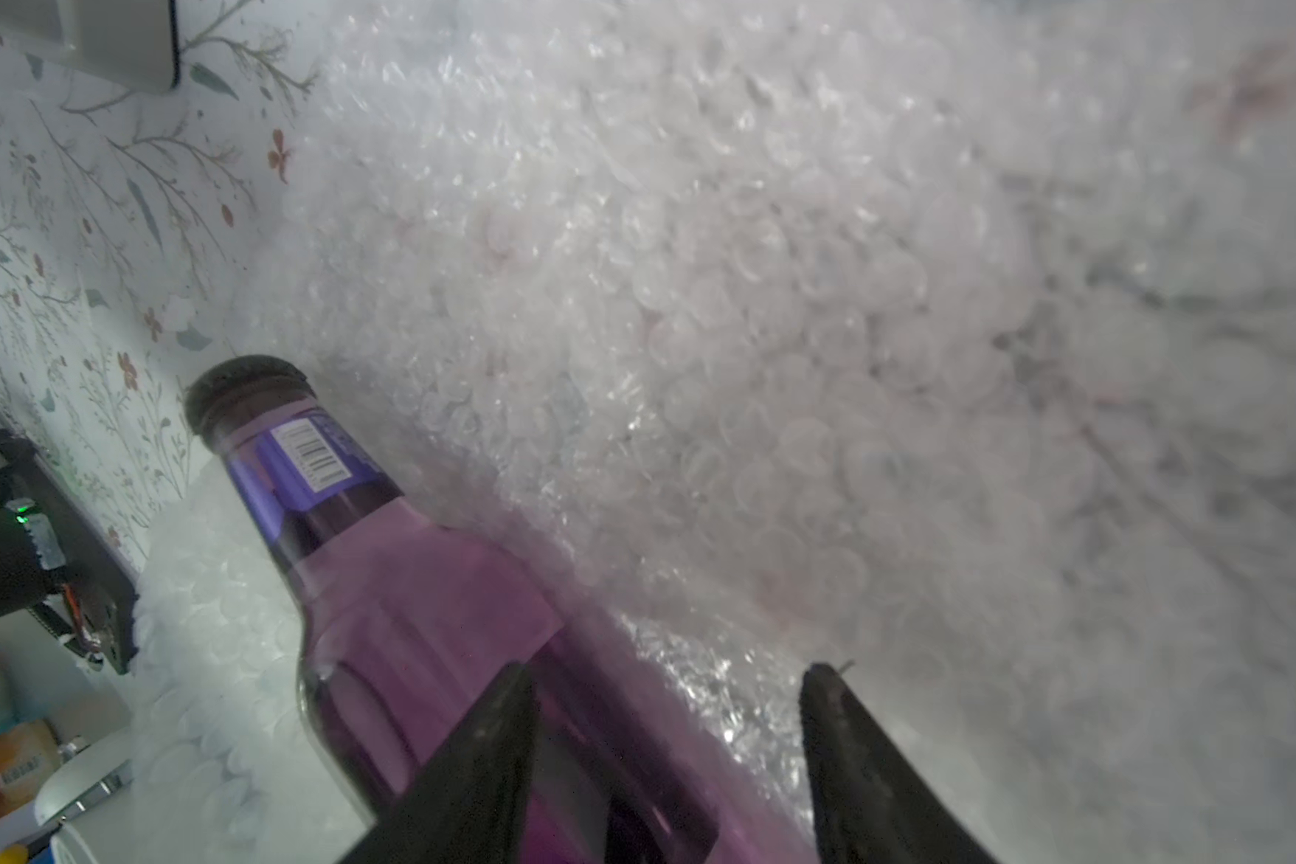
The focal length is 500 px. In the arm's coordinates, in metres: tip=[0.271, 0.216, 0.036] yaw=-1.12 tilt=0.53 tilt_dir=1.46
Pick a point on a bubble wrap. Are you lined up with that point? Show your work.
Bubble wrap: pixel (867, 297)
Where the gripper would land: (718, 622)
Gap right in the picture: about 0.028 m
Gap up in the picture: about 0.070 m
Picture right, in the arm's axes = (cos(yaw), sin(yaw)) = (cos(-1.12), sin(-1.12)) = (0.436, -0.900)
Picture up, in the arm's axes = (-sin(yaw), cos(yaw)) = (0.900, 0.436)
Move = gap right * picture right + gap up * picture up = 0.028 * (0.436, -0.900) + 0.070 * (0.900, 0.436) = (0.075, 0.005) m
New position = tip + move = (0.271, 0.216) + (0.075, 0.005) = (0.346, 0.221) m
Distance to move = sqrt(0.075^2 + 0.005^2) = 0.075 m
Lined up (within 0.02 m)? 0.075 >= 0.02, so no
